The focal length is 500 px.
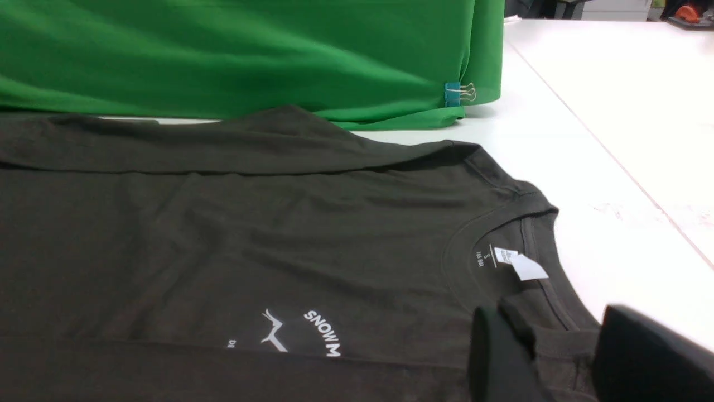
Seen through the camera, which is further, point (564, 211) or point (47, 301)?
point (564, 211)

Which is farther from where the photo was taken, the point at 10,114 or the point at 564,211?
the point at 10,114

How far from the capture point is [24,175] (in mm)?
536

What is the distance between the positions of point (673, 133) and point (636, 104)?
4.56 inches

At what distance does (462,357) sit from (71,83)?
0.618 m

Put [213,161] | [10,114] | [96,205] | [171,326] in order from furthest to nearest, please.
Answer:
[10,114] > [213,161] > [96,205] > [171,326]

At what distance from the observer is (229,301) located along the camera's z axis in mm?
376

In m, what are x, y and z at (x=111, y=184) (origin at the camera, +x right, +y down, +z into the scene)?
(-0.263, -0.027, 0.523)

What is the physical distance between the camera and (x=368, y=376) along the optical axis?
0.318 meters

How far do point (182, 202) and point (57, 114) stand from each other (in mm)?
326

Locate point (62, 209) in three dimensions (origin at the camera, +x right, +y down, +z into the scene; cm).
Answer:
(-28.8, -0.1, 48.1)

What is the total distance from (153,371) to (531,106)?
649 millimetres

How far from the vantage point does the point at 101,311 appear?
0.365 meters

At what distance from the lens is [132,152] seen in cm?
58.5

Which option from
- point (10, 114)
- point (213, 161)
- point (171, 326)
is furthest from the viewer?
point (10, 114)

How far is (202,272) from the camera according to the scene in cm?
40.3

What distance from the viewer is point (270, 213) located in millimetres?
481

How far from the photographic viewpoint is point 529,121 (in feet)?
2.347

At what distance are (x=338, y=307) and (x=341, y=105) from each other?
1.218ft

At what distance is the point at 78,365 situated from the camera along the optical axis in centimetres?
32.3

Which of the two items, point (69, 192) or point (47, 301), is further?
point (69, 192)

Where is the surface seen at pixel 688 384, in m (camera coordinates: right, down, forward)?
(0.052, 0.028, 0.083)

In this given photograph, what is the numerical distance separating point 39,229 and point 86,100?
0.942 ft
